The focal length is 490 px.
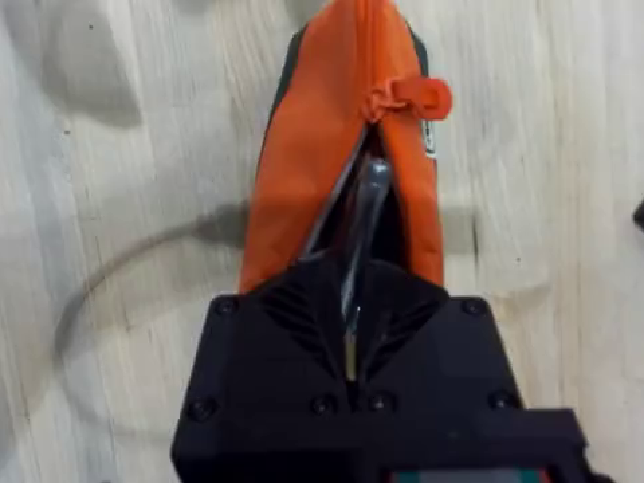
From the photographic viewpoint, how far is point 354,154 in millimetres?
199

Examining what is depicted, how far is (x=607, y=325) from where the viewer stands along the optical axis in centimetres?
30.6

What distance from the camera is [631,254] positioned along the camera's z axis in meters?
0.302

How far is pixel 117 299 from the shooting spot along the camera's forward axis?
28.7 centimetres

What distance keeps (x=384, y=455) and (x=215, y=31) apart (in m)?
0.245

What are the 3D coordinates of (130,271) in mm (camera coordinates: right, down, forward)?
(-109, 17, 286)

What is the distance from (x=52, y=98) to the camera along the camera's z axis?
275 mm

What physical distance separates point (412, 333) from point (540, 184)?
18.5cm

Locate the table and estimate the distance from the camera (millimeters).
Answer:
[71,201], 281 millimeters

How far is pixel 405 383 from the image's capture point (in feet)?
0.450

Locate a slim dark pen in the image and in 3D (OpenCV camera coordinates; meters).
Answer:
(361, 220), at (0.014, -0.008, 0.177)

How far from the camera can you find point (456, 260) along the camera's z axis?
0.296 meters

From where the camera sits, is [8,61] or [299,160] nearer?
[299,160]

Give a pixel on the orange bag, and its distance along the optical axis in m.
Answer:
[313,160], 0.209 m

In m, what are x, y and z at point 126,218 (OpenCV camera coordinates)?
(-0.110, -0.013, 0.283)

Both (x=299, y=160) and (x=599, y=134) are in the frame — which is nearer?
(x=299, y=160)

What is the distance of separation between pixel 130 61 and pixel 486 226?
0.226m

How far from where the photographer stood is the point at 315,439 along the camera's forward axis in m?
0.117

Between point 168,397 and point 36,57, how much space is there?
204 millimetres
